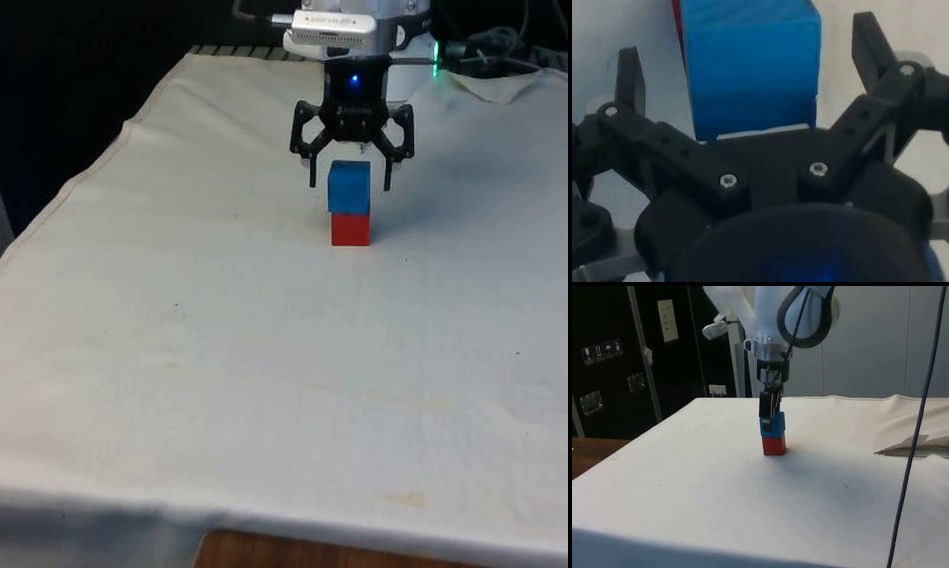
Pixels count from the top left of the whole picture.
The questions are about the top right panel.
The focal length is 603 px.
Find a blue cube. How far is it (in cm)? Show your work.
Pixel: (751, 53)
Edge pixels: (685, 62), (820, 48)
Span in pixels = √((820 − 685)² + (62 − 48)²) = 136 px
True span ≈ 4.9 cm
Distance from the camera = focal length × true span / span in pixels = 603 × 4.9 / 136 = 21.7 cm
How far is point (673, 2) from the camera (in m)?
0.259
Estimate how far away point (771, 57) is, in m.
0.221
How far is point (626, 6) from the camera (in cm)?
31.2
